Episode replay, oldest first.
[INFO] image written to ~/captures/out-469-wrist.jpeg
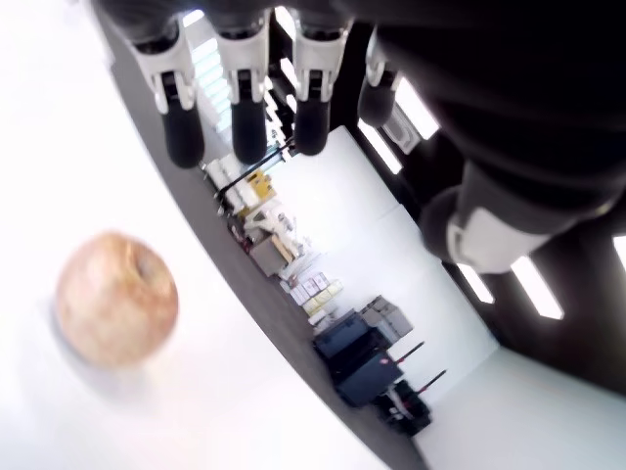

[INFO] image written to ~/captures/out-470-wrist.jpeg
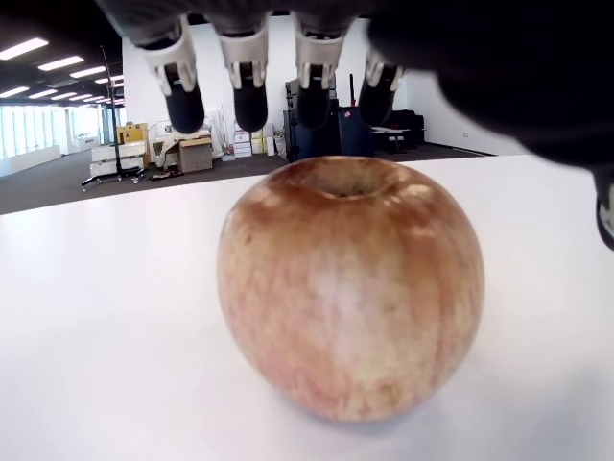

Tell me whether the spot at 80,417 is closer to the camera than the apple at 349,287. No.
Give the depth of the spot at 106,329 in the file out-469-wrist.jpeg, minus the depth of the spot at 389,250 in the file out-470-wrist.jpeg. 10.5 centimetres.
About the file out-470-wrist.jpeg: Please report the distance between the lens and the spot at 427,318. 8.5 centimetres.
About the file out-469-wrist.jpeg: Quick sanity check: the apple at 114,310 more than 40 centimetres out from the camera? No.
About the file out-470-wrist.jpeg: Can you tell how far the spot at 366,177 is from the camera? 11.9 centimetres.
